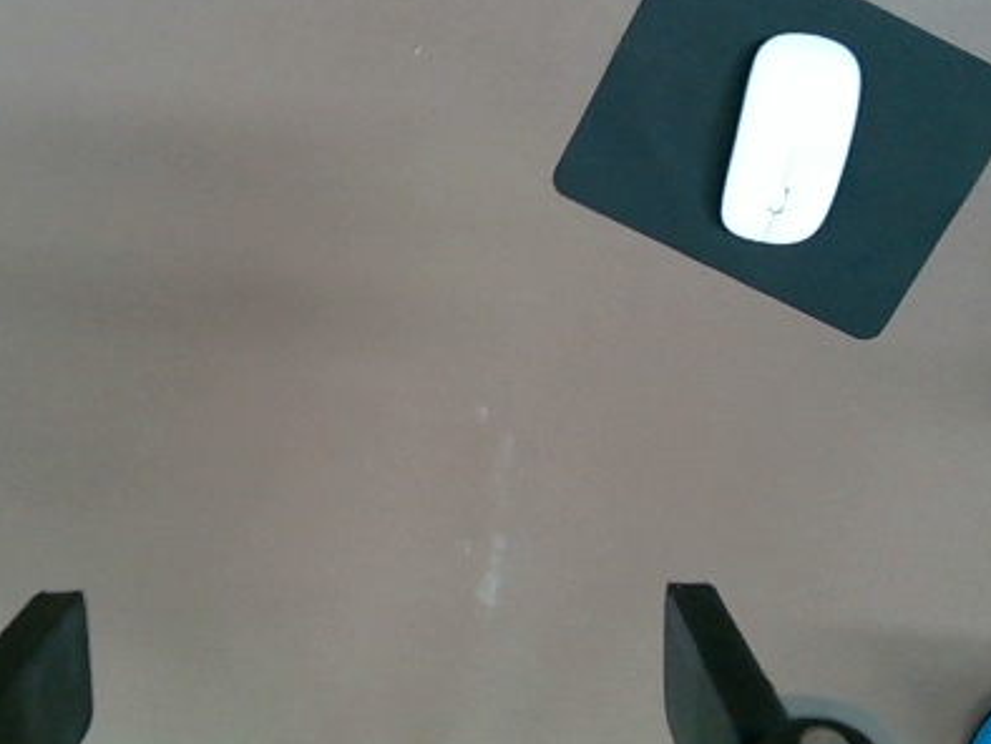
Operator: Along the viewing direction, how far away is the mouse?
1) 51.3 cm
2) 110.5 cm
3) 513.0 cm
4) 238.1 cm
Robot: 1)
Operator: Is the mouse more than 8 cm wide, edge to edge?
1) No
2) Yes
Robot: 1)
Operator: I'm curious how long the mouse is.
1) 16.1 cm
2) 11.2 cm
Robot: 2)
